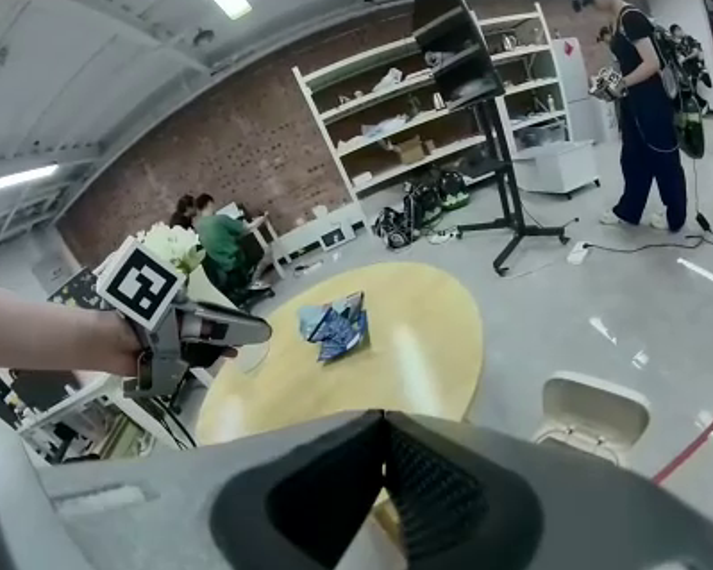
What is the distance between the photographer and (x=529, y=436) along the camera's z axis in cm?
76.7

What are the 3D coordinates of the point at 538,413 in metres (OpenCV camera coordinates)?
(0.657, 0.479, 0.812)

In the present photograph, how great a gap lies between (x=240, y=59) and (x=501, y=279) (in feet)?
12.051

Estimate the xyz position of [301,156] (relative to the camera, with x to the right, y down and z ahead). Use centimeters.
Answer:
(-71.3, -160.3, 319.0)

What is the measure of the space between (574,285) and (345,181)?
7.799 feet

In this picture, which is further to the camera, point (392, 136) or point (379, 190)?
point (379, 190)

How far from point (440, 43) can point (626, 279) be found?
5.373 feet

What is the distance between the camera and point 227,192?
3313 millimetres

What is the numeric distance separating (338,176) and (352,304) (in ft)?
10.265

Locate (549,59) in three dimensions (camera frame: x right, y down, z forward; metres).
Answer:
(2.306, -2.792, 2.234)

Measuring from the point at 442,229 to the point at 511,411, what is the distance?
1906 mm

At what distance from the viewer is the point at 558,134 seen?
2612 mm

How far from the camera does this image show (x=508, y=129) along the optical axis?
2.573 m

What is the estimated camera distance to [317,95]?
2828 mm

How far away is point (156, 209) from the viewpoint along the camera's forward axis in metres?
3.313

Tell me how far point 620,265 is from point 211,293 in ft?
5.996

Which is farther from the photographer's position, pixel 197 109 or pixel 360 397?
pixel 197 109

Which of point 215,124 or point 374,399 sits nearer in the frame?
point 374,399

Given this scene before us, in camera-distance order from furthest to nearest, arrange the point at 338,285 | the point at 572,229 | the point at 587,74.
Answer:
the point at 587,74 → the point at 572,229 → the point at 338,285

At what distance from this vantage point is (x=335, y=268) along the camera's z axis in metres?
2.827

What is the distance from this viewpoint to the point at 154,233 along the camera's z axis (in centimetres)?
42.2

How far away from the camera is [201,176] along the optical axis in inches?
125.69

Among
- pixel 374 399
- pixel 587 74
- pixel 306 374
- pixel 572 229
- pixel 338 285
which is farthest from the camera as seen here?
pixel 587 74
